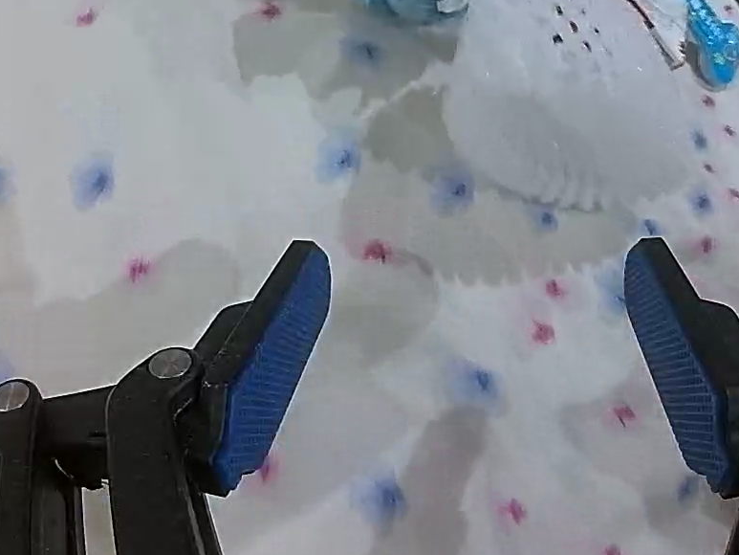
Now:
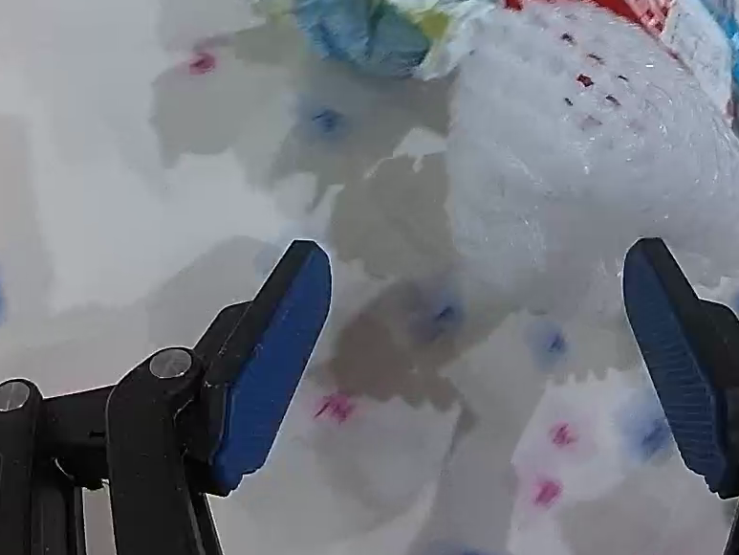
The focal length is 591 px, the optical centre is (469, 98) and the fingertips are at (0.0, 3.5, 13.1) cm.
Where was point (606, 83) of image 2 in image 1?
[578, 26]
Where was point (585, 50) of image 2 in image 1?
out of view
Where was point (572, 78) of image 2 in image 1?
[551, 21]
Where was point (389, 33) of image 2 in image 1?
out of view
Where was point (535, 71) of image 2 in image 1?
[523, 14]
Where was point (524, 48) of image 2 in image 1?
out of view
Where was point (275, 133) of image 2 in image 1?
[329, 59]
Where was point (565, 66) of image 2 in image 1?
[546, 11]
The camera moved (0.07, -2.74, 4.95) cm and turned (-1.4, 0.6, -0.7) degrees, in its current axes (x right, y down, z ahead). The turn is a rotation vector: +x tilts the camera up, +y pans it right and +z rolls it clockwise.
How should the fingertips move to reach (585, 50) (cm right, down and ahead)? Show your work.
In image 1: out of view, so can't triangulate
Estimated depth ~ 11.5 cm
Right of the camera = (x - centre x) * depth / focal length = (585 - 469) * 11.5 / 591 = 2.3 cm
Down from the camera = (y - centre y) * depth / focal length = (50 - 98) * 11.5 / 591 = -0.9 cm
From the fingertips = (right, down, depth) - fingertips = (2.3, -0.9, 11.5) - (0.0, 3.5, 13.1) = (2.3, -4.4, -1.6) cm
If I closed now, would that point be between the fingertips? no
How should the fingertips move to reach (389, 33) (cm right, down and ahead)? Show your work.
In image 1: out of view, so can't triangulate
Estimated depth ~ 13.0 cm
Right of the camera = (x - centre x) * depth / focal length = (389 - 469) * 13.0 / 591 = -1.8 cm
Down from the camera = (y - centre y) * depth / focal length = (33 - 98) * 13.0 / 591 = -1.4 cm
From the fingertips = (right, down, depth) - fingertips = (-1.8, -1.4, 13.0) - (0.0, 3.5, 13.1) = (-1.8, -4.9, -0.1) cm
If I closed now, would that point be between the fingertips? no
